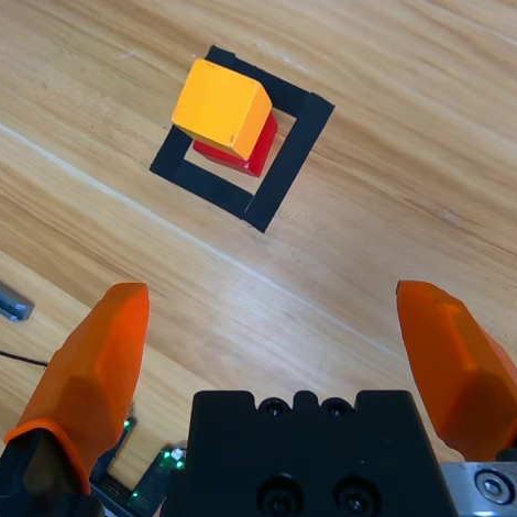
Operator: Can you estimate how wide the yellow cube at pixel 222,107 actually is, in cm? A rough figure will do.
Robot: It measures about 5 centimeters.
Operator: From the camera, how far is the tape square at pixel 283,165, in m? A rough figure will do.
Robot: About 0.31 meters from the camera.
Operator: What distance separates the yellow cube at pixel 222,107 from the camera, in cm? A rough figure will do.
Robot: I'd say 24 centimeters.
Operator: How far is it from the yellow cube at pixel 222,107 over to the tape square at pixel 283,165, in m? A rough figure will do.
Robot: Best guess: 0.08 meters.
